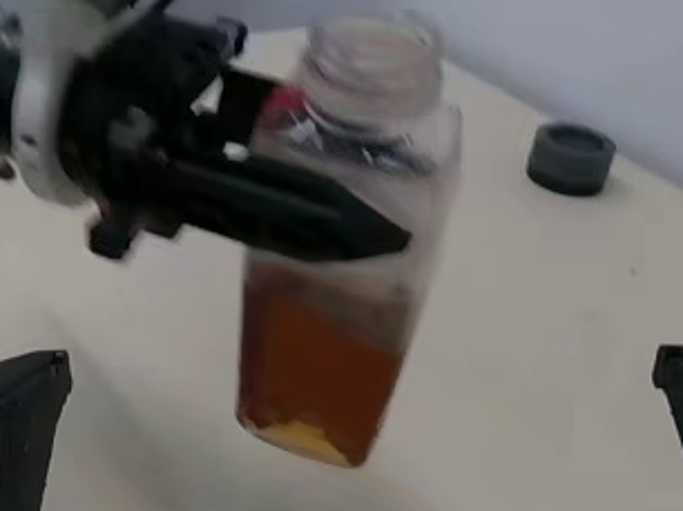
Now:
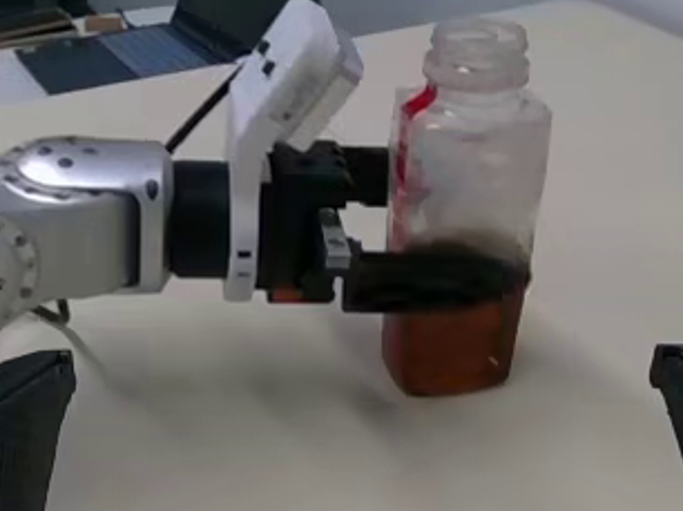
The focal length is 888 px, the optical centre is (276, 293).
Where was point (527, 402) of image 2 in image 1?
hidden
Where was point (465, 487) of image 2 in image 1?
[219, 467]
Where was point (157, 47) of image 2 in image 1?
out of view
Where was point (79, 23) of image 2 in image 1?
out of view
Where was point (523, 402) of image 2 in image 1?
hidden
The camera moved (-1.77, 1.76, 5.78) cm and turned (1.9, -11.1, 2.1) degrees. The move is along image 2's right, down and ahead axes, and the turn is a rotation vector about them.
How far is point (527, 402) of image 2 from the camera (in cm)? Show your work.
Same point in image 1: hidden, so can't triangulate
Estimated depth ≈ 37.9 cm
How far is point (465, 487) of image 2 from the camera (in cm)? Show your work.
Same point in image 1: (219, 467)
Lens distortion: small
Corrected for the turn = (219, 467) rotated by (-1.9, 11.1, -2.1) degrees = (399, 498)
Shift in x = 399 - 465 = -66 px
Pixels from centre = 399 - 276 = 123 px
Depth = (focal length · move right - pixels from centre · move ahead) / shift = (888 · (-1.77) - 123 · 5.78) / (-66) = (-1571.76 - 710.94) / (-66) = -2282.7 / (-66) = 34.6 cm
